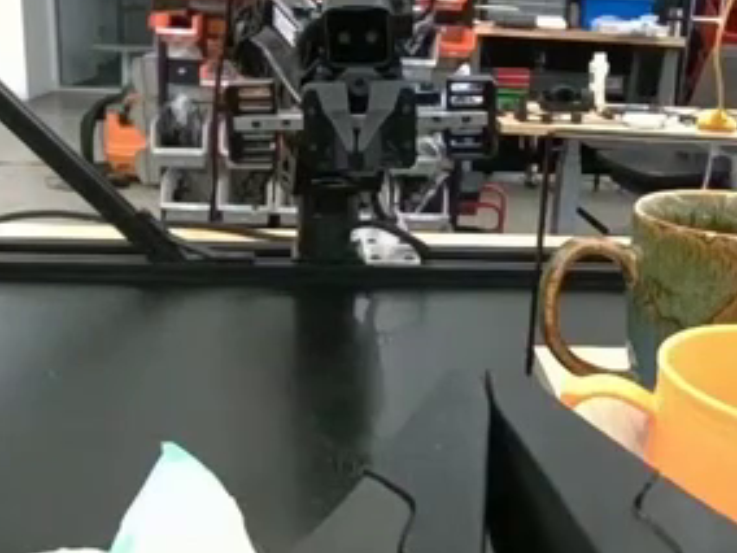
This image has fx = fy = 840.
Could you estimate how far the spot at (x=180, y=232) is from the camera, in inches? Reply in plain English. The z-distance from the camera to the spot at (x=180, y=232) is 32 in.
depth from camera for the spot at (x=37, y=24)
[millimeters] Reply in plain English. Measured from the camera, the spot at (x=37, y=24) is 4838 mm away.
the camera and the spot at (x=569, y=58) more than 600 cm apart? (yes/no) no
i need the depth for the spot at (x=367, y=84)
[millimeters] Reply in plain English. Looking through the camera, the spot at (x=367, y=84) is about 558 mm away.
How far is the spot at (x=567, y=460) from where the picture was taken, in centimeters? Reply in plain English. The distance between the lens and the spot at (x=567, y=460) is 8 cm.
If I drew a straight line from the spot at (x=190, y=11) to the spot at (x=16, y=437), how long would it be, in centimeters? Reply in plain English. The direct distance between the spot at (x=190, y=11) and the spot at (x=16, y=437) works out to 195 cm.
